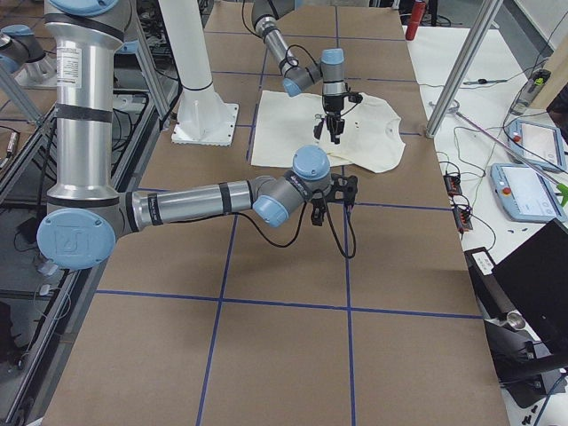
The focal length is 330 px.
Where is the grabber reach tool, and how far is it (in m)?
(563, 191), 1.313 m
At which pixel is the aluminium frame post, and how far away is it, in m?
(488, 15), 1.011 m
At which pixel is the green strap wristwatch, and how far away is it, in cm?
(480, 81), 187.0 cm
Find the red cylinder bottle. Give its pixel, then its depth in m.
(417, 14), 1.988 m
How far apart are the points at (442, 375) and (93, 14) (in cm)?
113.2
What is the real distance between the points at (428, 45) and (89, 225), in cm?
223.8
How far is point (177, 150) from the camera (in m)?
1.397
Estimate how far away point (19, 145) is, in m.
1.442
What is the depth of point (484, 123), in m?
1.656
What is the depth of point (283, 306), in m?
1.011
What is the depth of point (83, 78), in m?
0.541
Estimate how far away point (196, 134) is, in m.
1.422
